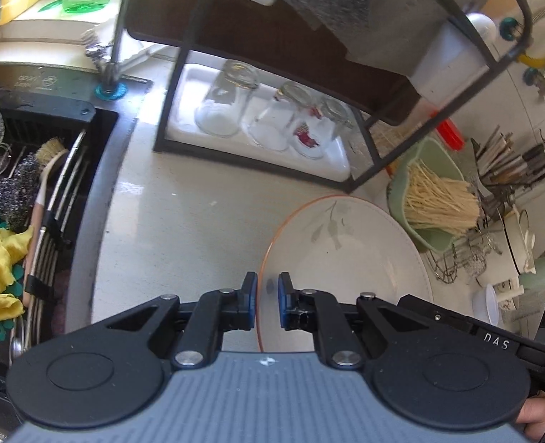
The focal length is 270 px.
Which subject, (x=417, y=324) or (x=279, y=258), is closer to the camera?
(x=417, y=324)

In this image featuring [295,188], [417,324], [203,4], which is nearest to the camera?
[417,324]

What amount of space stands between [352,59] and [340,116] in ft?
0.40

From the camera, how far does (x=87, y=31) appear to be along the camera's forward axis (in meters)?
0.24

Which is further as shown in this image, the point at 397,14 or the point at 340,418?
the point at 397,14

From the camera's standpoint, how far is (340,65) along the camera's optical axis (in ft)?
0.93

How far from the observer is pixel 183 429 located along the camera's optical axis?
0.04 meters

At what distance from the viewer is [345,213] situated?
0.702 feet

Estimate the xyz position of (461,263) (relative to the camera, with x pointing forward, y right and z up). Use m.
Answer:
(0.454, 0.395, -0.088)

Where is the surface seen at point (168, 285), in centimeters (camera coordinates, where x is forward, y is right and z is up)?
(22.4, -9.4, -5.8)

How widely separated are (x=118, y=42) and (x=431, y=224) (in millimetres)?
456

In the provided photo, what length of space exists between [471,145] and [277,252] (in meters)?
0.59

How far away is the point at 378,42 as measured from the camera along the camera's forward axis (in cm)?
19.4

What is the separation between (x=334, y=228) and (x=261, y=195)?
0.13 metres

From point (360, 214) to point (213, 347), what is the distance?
0.18 metres

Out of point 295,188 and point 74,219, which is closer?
point 74,219

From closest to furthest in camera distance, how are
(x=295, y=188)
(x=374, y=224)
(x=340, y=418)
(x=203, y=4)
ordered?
(x=340, y=418)
(x=203, y=4)
(x=374, y=224)
(x=295, y=188)

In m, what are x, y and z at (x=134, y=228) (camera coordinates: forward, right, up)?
(0.230, -0.130, -0.007)

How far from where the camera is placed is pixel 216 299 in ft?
0.31

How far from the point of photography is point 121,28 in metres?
0.20

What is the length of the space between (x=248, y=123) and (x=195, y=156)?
93mm

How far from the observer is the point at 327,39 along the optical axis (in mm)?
250

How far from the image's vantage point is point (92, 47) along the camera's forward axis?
21.7cm
